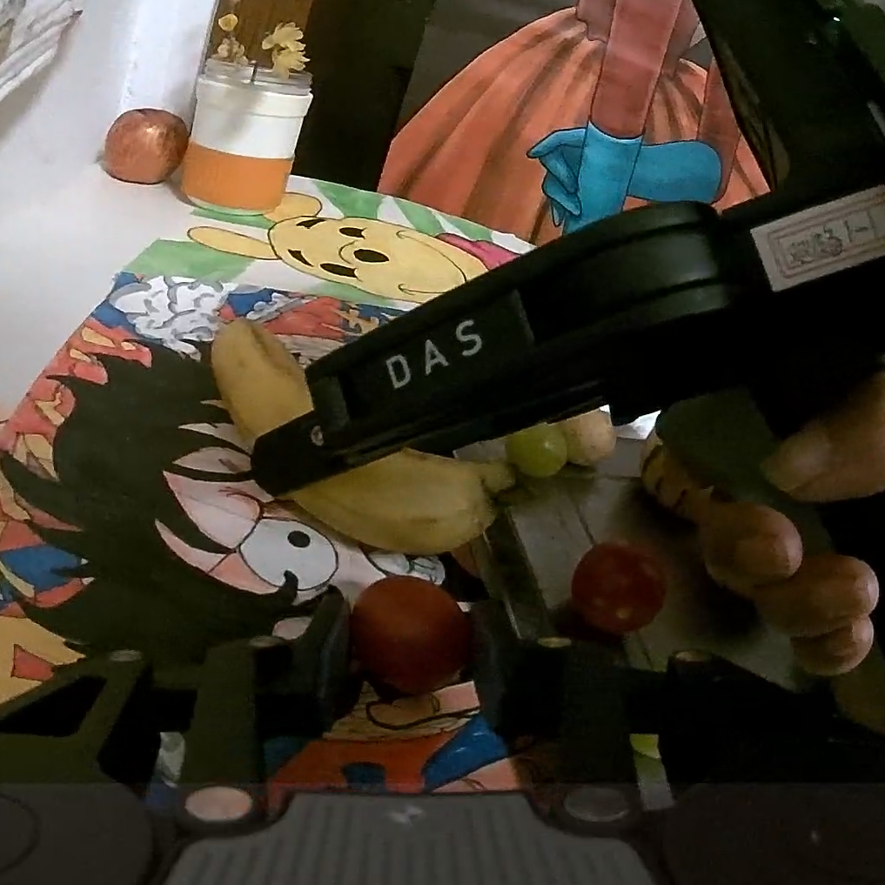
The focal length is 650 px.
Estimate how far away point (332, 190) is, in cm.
50.4
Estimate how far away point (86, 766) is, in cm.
6.2
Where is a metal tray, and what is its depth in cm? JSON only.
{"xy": [540, 553], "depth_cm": 22.0}
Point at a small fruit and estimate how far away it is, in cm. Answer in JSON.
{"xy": [409, 631], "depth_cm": 14.4}
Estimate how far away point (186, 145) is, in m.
0.43
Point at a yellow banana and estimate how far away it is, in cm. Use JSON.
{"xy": [392, 497], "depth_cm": 18.2}
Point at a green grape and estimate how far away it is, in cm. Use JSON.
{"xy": [536, 452], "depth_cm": 25.4}
